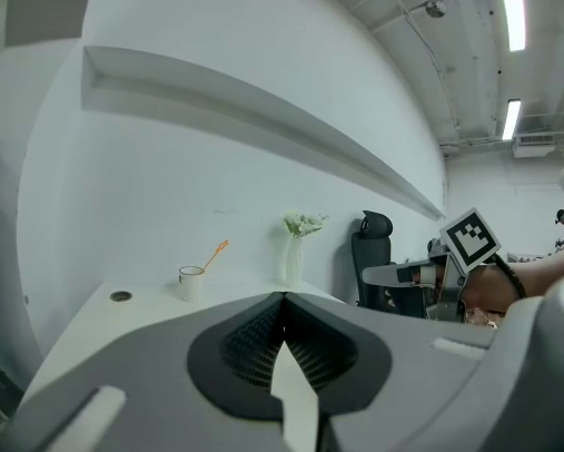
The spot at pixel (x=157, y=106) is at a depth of 0.42 metres.
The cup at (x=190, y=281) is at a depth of 0.45 metres.
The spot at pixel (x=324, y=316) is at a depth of 0.08 metres.
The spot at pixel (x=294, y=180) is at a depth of 0.76 metres.
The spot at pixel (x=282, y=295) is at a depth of 0.10 metres.
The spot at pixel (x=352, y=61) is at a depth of 0.74 metres.
